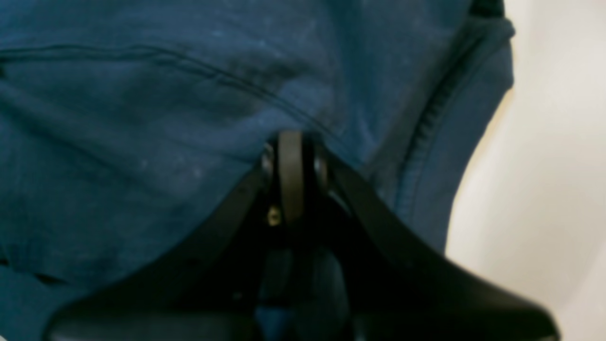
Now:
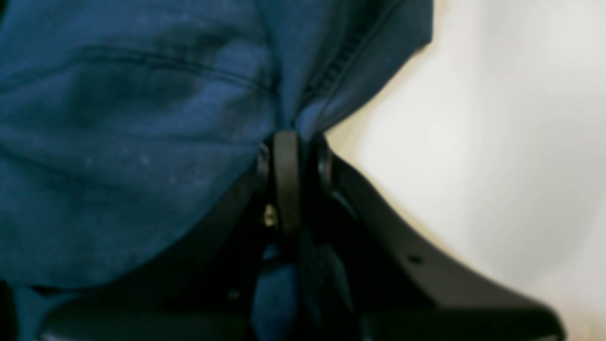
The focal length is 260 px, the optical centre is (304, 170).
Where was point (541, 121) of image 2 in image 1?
[567, 166]
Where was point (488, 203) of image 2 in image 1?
[506, 236]
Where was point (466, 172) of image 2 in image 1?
[490, 202]
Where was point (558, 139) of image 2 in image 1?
[580, 186]
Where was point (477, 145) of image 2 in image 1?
[505, 179]
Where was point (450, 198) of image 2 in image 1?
[471, 225]
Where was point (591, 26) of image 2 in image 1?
out of view
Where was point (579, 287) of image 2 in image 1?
[576, 329]
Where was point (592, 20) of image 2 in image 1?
out of view
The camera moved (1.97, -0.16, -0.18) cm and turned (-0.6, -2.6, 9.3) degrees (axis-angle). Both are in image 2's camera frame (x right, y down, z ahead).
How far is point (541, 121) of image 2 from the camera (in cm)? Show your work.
Same point in image 1: (567, 166)
Lens distortion: small
Without the rotation = (567, 166) rotated by (0.6, 2.6, -9.3) degrees = (588, 117)
Parallax in x = 588 - 541 = 47 px
Pixels from centre = 588 - 304 = 284 px
Depth = (focal length * move right - pixels from centre * move ahead) / parallax = (260 * 1.97 - 284 * (-0.18)) / 47 = (512.2 - (-51.12)) / 47 = 563.32 / 47 = 12.0 cm
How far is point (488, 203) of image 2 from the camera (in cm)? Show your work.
Same point in image 1: (506, 236)
Lens distortion: small
Without the rotation = (506, 236) rotated by (0.6, 2.6, -9.3) degrees = (533, 200)
Parallax in x = 533 - 488 = 45 px
Pixels from centre = 533 - 304 = 229 px
Depth = (focal length * move right - pixels from centre * move ahead) / parallax = (260 * 1.97 - 229 * (-0.18)) / 45 = (512.2 - (-41.22)) / 45 = 553.42 / 45 = 12.3 cm
